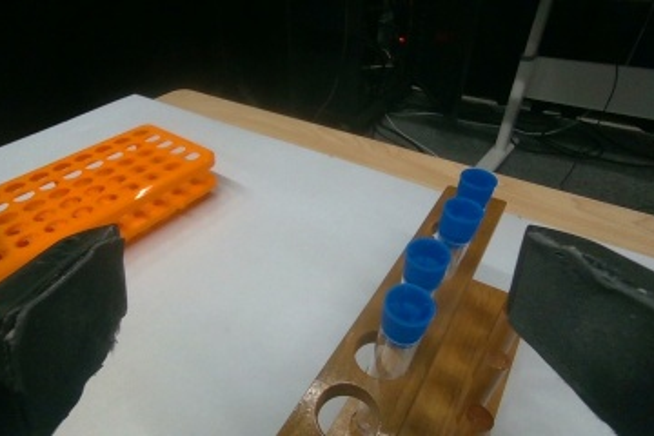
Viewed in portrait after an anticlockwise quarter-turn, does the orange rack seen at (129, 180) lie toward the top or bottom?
bottom
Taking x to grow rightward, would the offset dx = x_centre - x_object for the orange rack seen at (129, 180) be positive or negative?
positive
